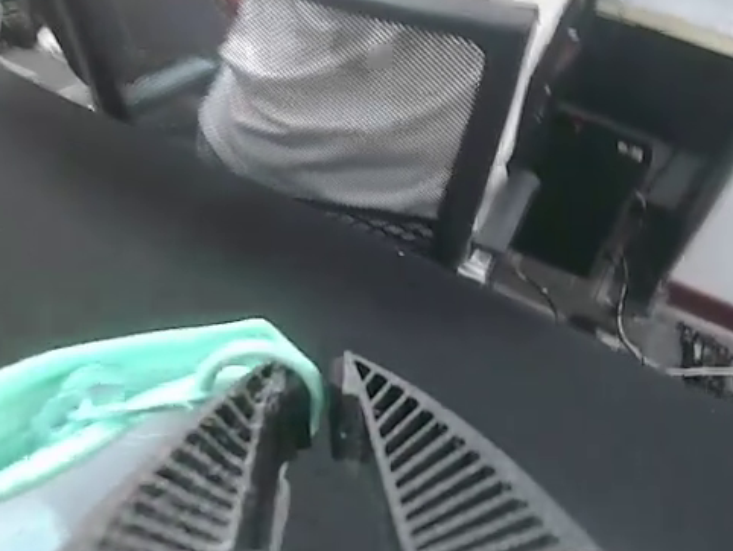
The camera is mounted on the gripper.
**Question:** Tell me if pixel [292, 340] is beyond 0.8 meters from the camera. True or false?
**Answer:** false

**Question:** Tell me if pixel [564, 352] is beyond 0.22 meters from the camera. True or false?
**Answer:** true

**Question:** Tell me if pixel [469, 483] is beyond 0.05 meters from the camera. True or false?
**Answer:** true

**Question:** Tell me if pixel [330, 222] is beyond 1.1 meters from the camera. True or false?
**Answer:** false

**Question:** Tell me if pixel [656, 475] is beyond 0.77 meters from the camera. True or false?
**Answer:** false

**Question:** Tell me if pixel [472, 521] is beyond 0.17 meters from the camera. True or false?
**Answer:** false

